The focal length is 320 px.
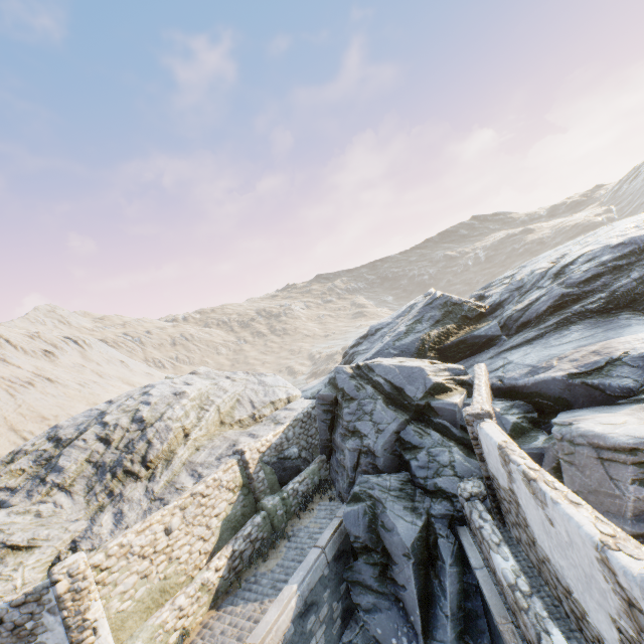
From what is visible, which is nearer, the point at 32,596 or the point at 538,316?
the point at 32,596

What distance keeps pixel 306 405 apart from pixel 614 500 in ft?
46.5

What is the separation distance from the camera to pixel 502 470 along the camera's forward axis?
752 centimetres

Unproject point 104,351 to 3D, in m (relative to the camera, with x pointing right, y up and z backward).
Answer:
(-48.63, -6.63, -71.88)

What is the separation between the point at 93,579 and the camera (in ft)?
26.2

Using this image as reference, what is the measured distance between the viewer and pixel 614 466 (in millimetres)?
7359

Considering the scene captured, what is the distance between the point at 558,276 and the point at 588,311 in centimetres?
321

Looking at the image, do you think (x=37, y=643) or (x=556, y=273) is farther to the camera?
(x=556, y=273)

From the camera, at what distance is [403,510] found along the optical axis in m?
10.1

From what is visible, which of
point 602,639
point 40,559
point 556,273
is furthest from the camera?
point 556,273

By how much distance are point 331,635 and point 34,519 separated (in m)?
11.8

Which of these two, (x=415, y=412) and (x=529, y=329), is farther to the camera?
(x=529, y=329)

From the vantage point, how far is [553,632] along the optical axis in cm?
527

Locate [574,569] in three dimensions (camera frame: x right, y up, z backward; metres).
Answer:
(4.10, -4.02, -5.23)

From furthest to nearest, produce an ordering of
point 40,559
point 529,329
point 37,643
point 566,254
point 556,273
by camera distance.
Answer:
point 566,254 > point 556,273 > point 529,329 > point 40,559 > point 37,643

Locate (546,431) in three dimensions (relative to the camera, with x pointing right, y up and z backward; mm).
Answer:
(7803, -3788, -11172)

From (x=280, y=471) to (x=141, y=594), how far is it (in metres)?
6.10

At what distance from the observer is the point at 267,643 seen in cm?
780

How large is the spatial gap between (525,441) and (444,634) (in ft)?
19.6

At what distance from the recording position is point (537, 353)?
44.0ft

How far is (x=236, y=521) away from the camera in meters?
11.8

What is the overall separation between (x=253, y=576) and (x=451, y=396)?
8.99m

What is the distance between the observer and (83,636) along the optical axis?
299 inches
